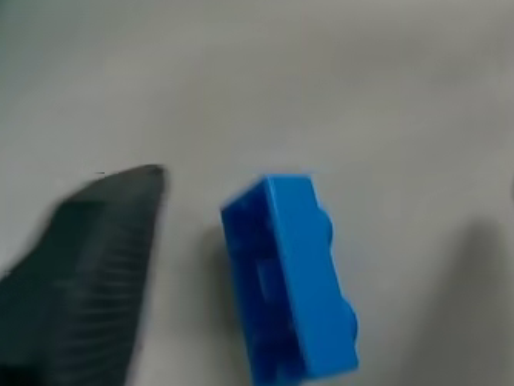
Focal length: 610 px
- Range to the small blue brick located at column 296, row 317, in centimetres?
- 9.1 cm.
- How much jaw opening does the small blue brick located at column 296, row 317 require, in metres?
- 0.017 m.
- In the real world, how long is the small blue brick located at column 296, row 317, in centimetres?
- 3.2 cm.
